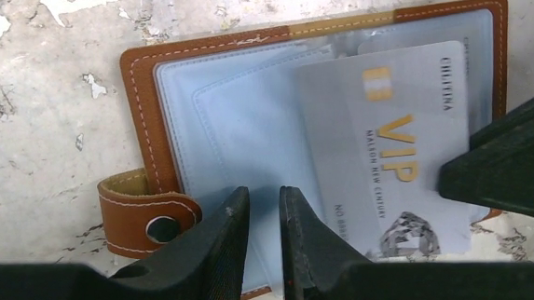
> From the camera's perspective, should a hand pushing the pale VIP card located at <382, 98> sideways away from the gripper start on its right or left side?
Left.
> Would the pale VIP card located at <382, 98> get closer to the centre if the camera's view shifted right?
Yes.
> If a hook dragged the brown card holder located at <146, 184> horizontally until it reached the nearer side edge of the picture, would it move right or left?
Left.
